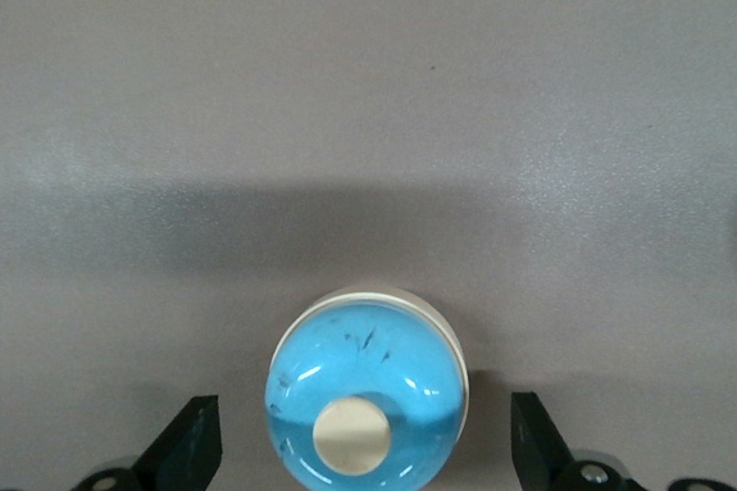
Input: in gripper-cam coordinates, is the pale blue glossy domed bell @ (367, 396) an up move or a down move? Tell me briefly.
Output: Up, toward the pale blue glossy domed bell @ (367, 396).
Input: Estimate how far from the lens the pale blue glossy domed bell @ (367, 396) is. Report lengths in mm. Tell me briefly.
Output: Close to 128 mm.
